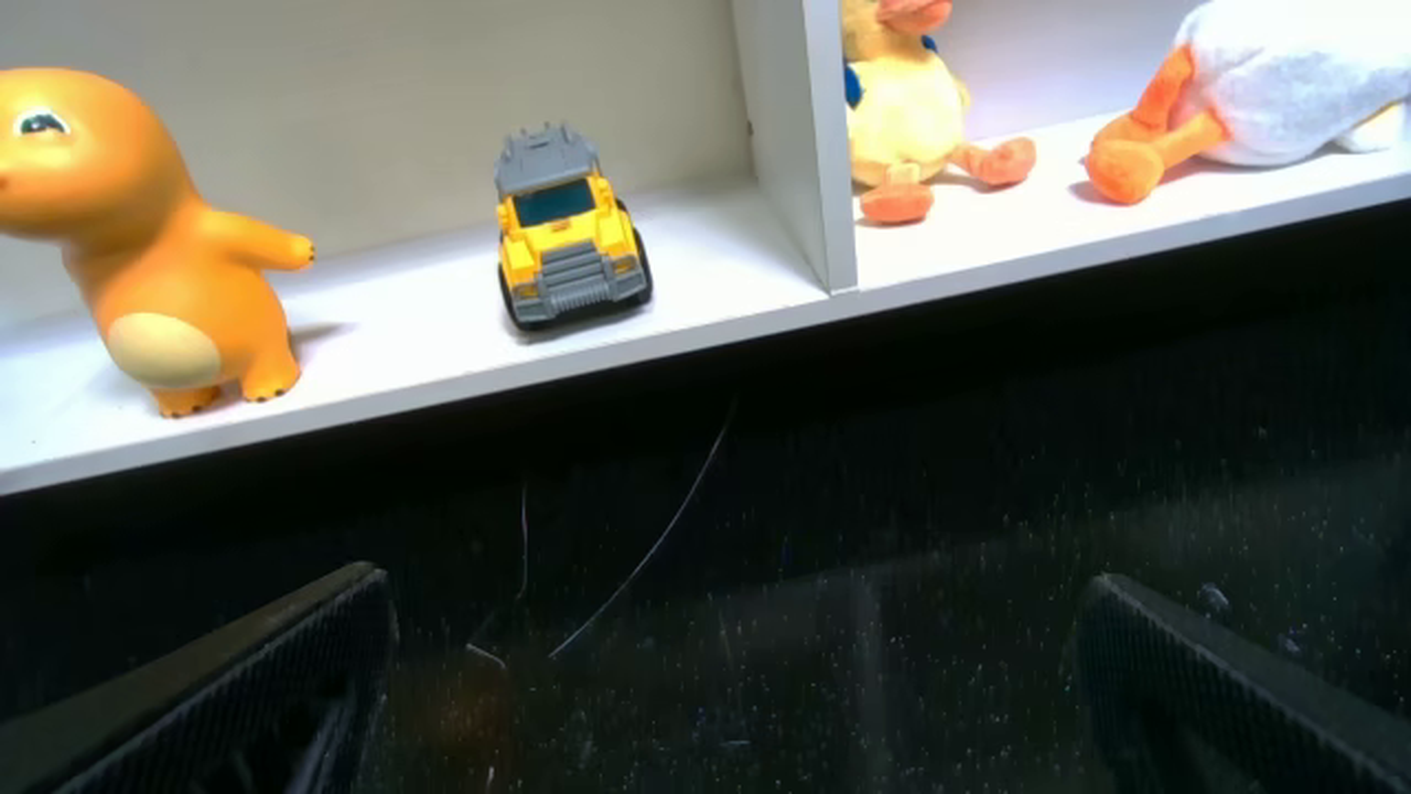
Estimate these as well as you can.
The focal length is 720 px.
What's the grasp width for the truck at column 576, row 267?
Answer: 5.1 centimetres.
